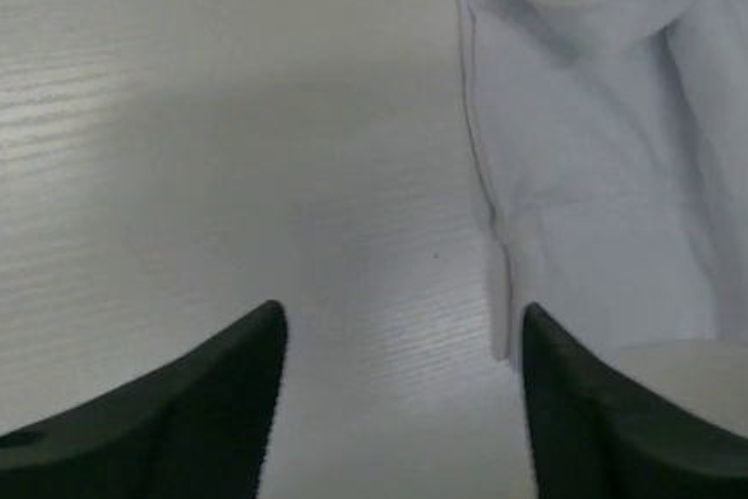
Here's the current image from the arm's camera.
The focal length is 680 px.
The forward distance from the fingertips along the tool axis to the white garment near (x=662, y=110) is 17.7cm.
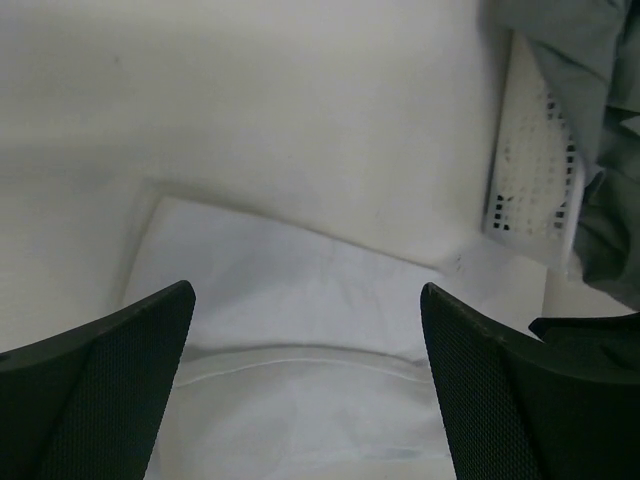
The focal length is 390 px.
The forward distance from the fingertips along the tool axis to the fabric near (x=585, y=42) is 26.3cm.
